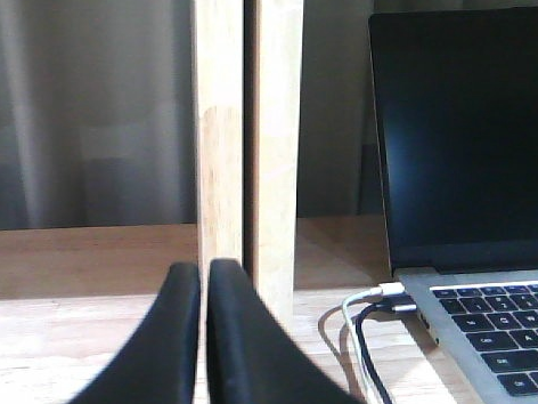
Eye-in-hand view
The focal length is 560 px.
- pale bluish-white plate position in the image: not visible
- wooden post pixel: 278,105
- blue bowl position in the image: blue bowl not visible
